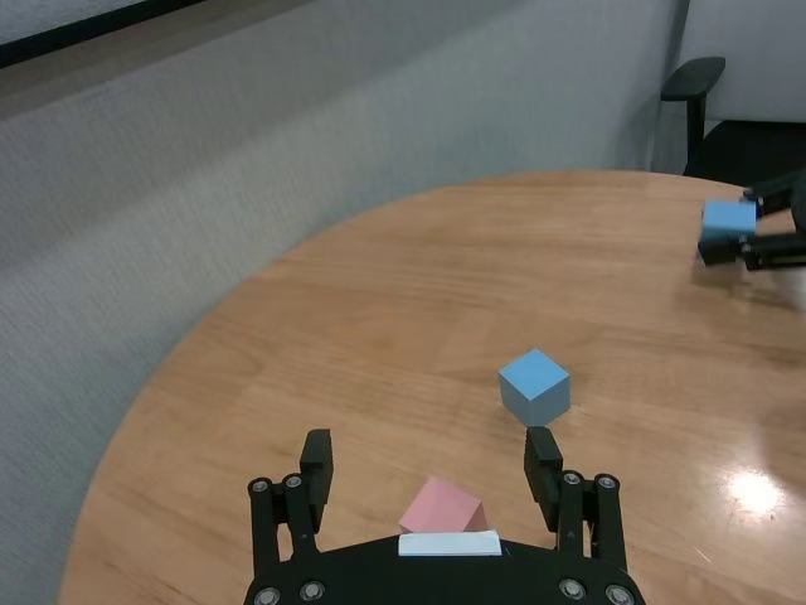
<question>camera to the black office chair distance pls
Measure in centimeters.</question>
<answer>107.8</answer>
